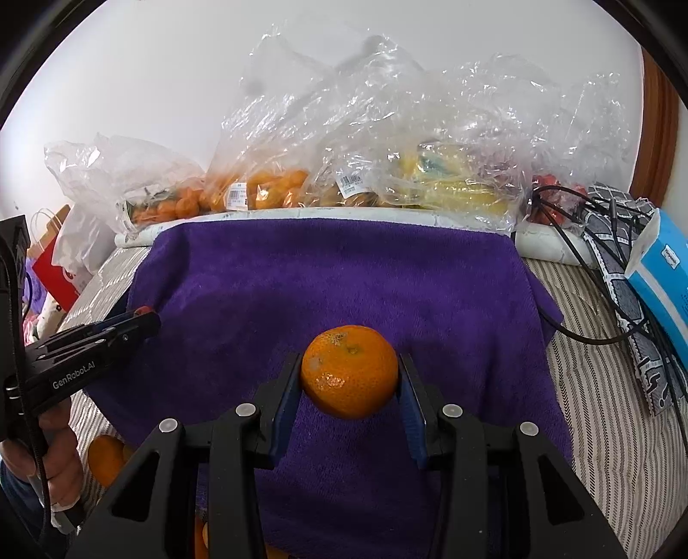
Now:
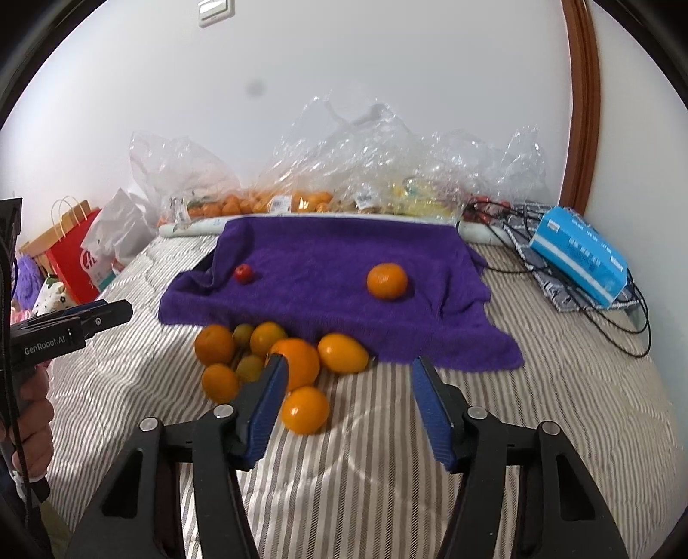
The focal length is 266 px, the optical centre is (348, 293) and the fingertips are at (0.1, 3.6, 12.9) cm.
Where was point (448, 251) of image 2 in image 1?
[495, 293]
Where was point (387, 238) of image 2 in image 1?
[384, 258]
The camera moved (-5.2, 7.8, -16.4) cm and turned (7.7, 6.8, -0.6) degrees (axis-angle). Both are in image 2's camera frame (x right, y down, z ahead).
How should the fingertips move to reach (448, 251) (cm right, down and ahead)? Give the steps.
In image 1: (495, 293)
Lens distortion: large, but it mostly cancels out here
Corrected for the turn = (495, 293) rotated by (-7.7, -6.8, 0.6) degrees = (457, 329)
Parallax in y = 329 − 251 = 78 px
Pixels from centre = 329 − 293 = 36 px
Depth = (focal length × move down − pixels from centre × move ahead) ÷ parallax = (266 × 7.8 − 36 × (-16.4)) ÷ 78 = (2074.8 − (-590.4)) ÷ 78 = 2665.2 ÷ 78 = 34.2 cm
Right of the camera ≈ 13.5 cm
Down from the camera ≈ -5.8 cm
Offset = (right, down, depth) − fingertips = (13.5, -5.8, 34.2) − (0.1, 3.6, 12.9) = (13.4, -9.4, 21.3) cm
Is that point where the fingertips would close? no
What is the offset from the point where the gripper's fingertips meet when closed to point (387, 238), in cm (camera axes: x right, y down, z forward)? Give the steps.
In image 1: (384, 258)
Lens distortion: small
Corrected for the turn = (384, 258) rotated by (-7.7, -6.8, 0.6) degrees = (352, 294)
Parallax in y = 294 − 238 = 56 px
Pixels from centre = 294 − 293 = 1 px
Depth = (focal length × move down − pixels from centre × move ahead) ÷ parallax = (266 × 7.8 − 1 × (-16.4)) ÷ 56 = (2074.8 − (-16.4)) ÷ 56 = 2091.2 ÷ 56 = 37.3 cm
Right of the camera = (x − centre x) × depth ÷ focal length = (387 − 348) × 37.3 ÷ 266 = 5.5 cm
Down from the camera = (y − centre y) × depth ÷ focal length = (238 − 293) × 37.3 ÷ 266 = -7.7 cm
Offset = (right, down, depth) − fingertips = (5.5, -7.7, 37.3) − (0.1, 3.6, 12.9) = (5.4, -11.3, 24.4) cm
Is that point where the fingertips would close? no
